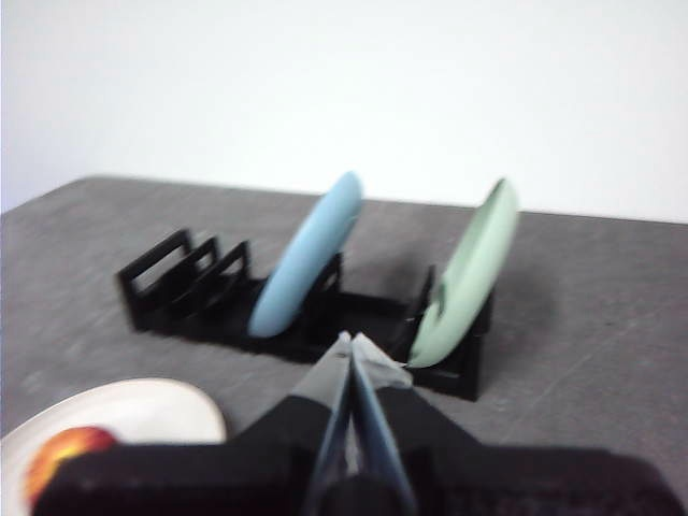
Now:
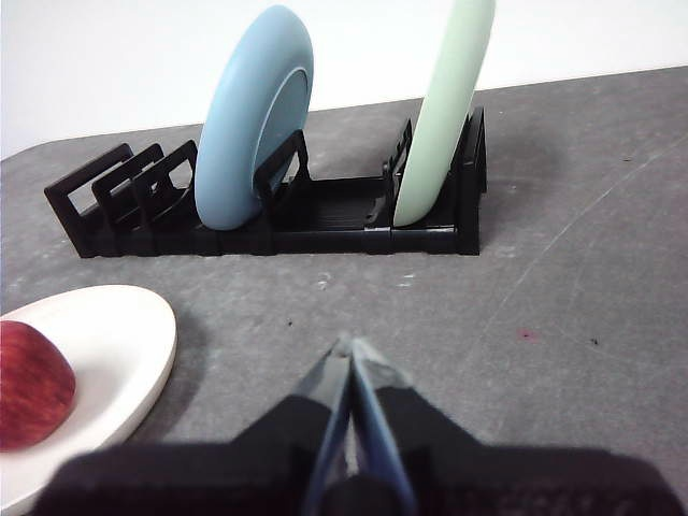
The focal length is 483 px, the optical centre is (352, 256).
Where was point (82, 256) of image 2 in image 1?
[134, 329]
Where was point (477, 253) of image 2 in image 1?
[474, 400]
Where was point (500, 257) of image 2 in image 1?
[492, 409]
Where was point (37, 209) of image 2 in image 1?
[91, 261]
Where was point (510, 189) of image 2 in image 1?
[508, 335]
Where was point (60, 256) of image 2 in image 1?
[114, 324]
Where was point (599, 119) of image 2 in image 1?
[593, 270]
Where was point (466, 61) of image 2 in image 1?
[486, 274]
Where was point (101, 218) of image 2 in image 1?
[157, 300]
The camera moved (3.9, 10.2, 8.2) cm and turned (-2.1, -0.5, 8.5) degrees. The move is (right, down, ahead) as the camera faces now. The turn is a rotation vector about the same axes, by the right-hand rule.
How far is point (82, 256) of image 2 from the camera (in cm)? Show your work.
Same point in image 1: (134, 329)
Lens distortion: small
With the camera's turn undone = (134, 329) rotated by (2.1, 0.5, -8.5) degrees = (152, 342)
Parallax in y = 342 − 256 = 86 px
Pixels from centre = 342 − 256 = 86 px
Depth = (focal length × move down − pixels from centre × move ahead) / parallax = (483 × 10.2 − 86 × 8.2) / 86 = (4926.6 − 705.2) / 86 = 4221.4 / 86 = 49.1 cm
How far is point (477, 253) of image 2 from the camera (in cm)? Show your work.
Same point in image 1: (474, 400)
Lens distortion: small
With the camera's turn undone = (474, 400) rotated by (2.1, 0.5, -8.5) degrees = (496, 362)
Parallax in y = 362 − 253 = 109 px
Pixels from centre = 362 − 256 = 106 px
Depth = (focal length × move down − pixels from centre × move ahead) / parallax = (483 × 10.2 − 106 × 8.2) / 109 = (4926.6 − 869.2) / 109 = 4057.4 / 109 = 37.2 cm
